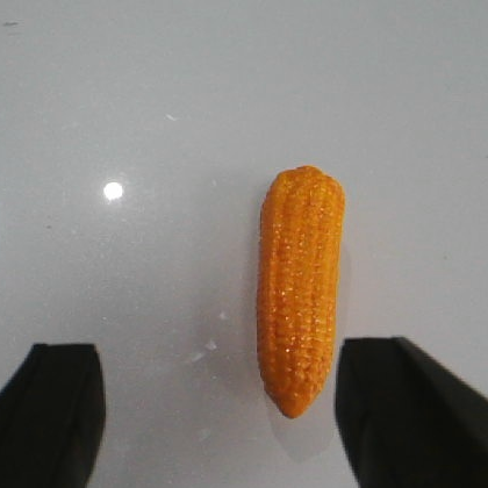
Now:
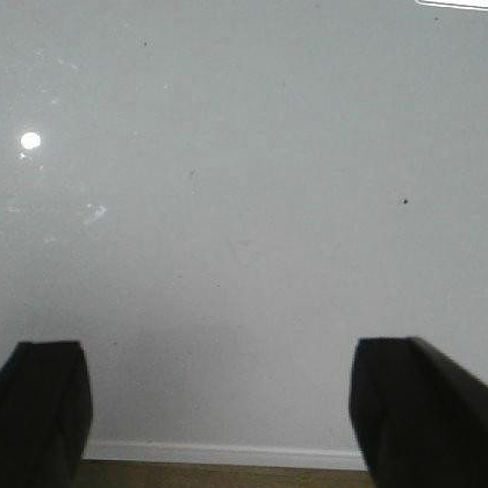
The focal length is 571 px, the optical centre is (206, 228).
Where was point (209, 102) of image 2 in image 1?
[347, 271]
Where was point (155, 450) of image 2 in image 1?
out of view
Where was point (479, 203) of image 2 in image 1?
out of view
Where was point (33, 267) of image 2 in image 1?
[114, 482]
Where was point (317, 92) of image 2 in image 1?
[487, 268]
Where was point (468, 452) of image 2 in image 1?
on the gripper
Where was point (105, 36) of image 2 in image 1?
[225, 176]
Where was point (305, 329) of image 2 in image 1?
out of view
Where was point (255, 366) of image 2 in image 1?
out of view
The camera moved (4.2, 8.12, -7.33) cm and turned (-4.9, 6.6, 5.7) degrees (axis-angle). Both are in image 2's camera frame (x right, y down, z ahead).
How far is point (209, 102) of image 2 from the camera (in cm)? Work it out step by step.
Same point in image 1: (347, 271)
Lens distortion: small
Corrected for the turn = (347, 271) rotated by (4.9, -6.6, -5.7) degrees = (280, 211)
Shift in y = 211 − 102 = 109 px
Pixels from centre = 211 − 228 = -17 px
Depth = (focal length × move down − pixels from centre × move ahead) / shift = (571 × 8.12 − (-17) × (-7.33)) / 109 = (4636.52 − 124.61) / 109 = 4511.91 / 109 = 41.4 cm
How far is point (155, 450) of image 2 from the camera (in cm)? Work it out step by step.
Same point in image 1: out of view, so can't triangulate
Estimated depth ≈ 32.3 cm
